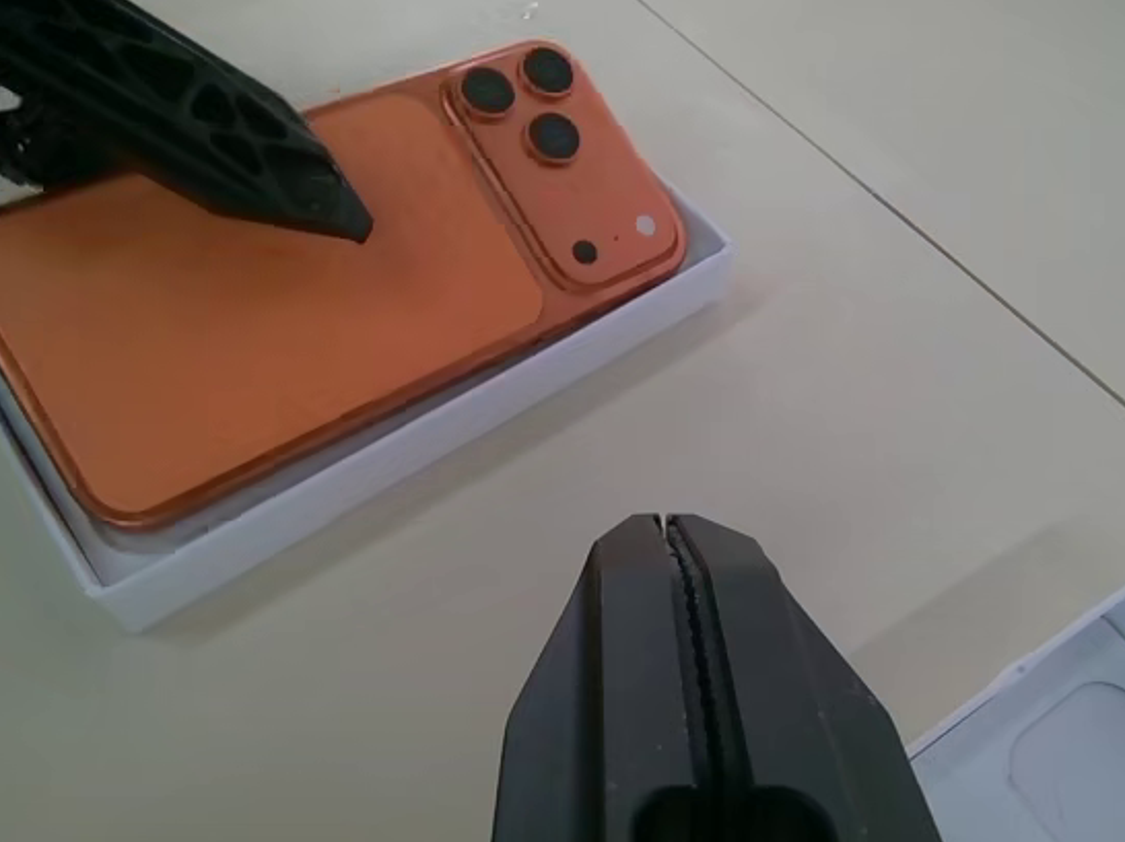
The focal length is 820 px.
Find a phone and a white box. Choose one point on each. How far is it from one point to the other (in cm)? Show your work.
Phone: at (89, 293), depth ≈ 16.5 cm
White box: at (143, 579), depth ≈ 16.8 cm
Gap in the image plane ≈ 6.0 cm
Depth gap = 16.8 - 16.5 = 0.3 cm
Total distance = √(gap in the image plane² + depth gap²) = √(6.0² + 0.3²) = 6.0 cm
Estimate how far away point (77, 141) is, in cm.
16.2
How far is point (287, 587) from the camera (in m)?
0.185
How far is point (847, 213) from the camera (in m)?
0.273
